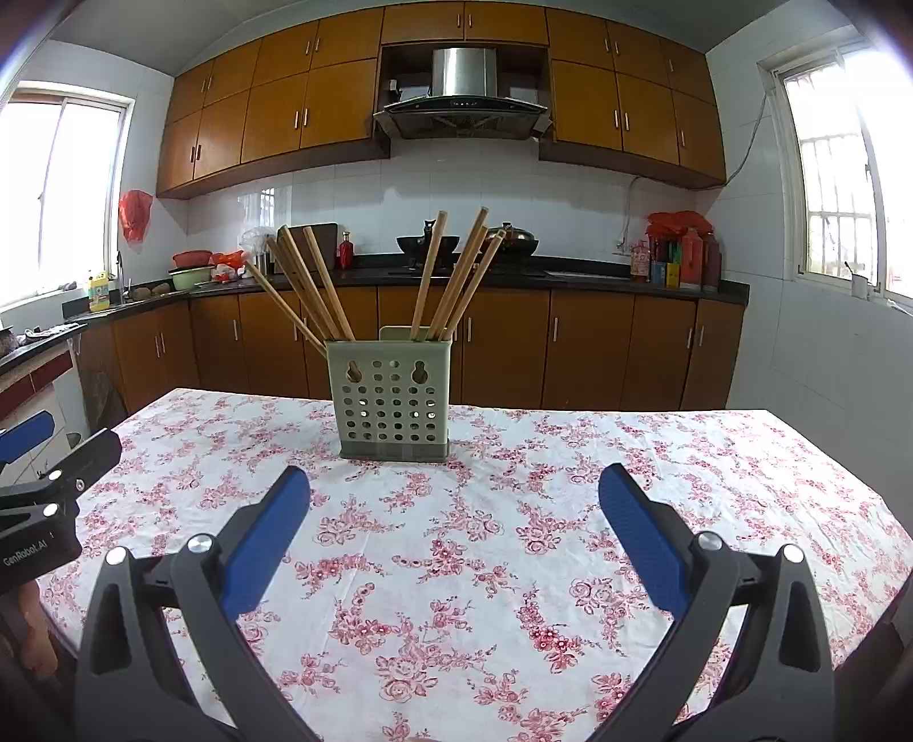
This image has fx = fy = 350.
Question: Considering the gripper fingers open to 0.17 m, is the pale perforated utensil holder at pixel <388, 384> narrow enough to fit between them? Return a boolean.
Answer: true

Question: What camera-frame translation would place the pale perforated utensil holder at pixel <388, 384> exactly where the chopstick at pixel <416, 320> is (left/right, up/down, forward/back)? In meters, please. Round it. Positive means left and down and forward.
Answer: [-0.03, -0.06, -0.03]

